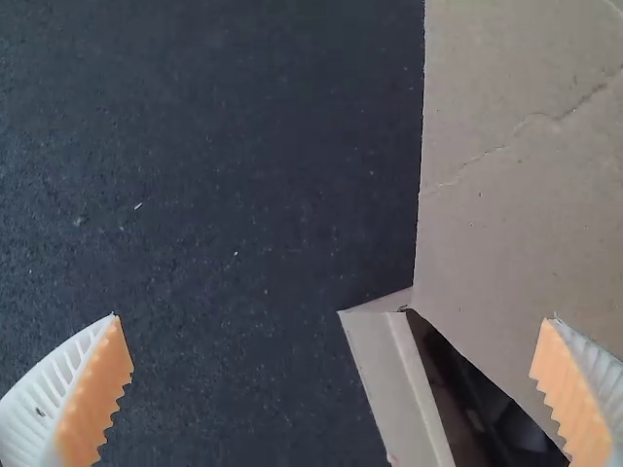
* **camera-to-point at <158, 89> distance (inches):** 10
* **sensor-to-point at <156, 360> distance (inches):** 9
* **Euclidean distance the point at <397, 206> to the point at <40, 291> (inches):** 7
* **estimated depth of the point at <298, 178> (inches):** 10
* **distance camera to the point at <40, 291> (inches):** 9
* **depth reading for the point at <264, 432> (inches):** 9
